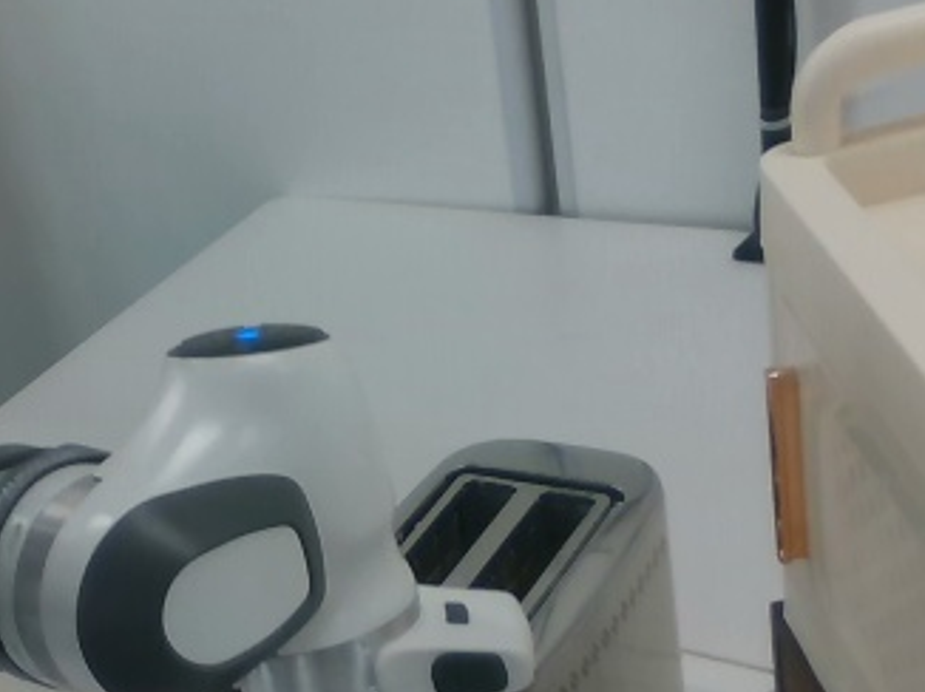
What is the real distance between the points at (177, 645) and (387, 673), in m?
0.118
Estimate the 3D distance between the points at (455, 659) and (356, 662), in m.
0.043
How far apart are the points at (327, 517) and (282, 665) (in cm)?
7.0
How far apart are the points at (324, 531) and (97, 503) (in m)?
0.099
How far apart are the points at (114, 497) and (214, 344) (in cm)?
8.1
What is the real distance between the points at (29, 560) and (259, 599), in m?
0.091
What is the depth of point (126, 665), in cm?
64.7
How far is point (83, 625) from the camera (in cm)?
64.4
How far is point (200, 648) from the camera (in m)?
0.652
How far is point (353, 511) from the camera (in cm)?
70.6
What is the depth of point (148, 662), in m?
0.647
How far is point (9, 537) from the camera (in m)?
0.684
